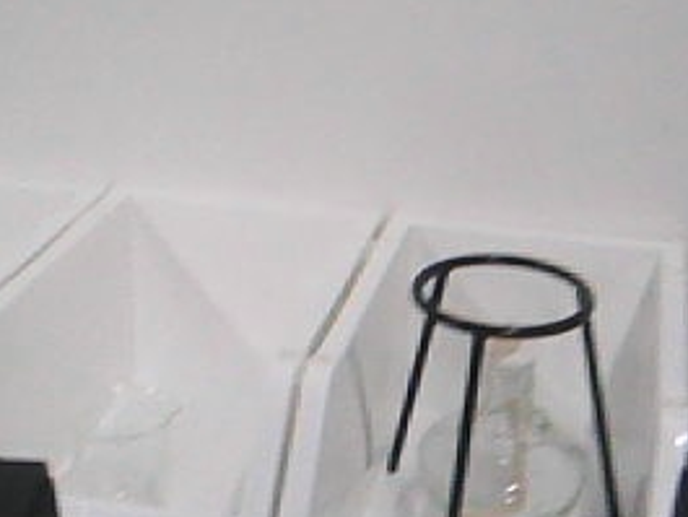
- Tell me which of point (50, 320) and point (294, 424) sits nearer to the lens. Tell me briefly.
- point (294, 424)
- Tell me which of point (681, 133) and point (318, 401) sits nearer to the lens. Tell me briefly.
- point (318, 401)
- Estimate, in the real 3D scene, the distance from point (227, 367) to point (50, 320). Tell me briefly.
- Just about 13.1 cm.
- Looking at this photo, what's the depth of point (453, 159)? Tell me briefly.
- About 67.0 cm.
